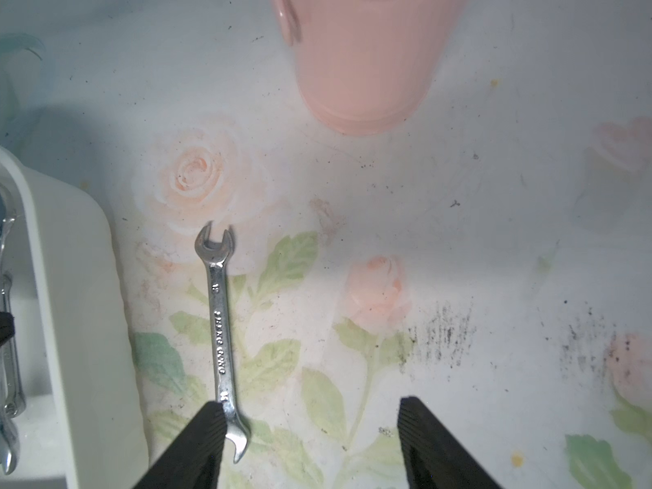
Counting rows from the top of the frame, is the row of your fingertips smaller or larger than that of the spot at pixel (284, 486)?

Smaller

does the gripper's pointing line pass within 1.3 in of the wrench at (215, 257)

Nope

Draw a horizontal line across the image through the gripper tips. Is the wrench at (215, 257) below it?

Nope

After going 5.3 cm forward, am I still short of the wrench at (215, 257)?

Yep

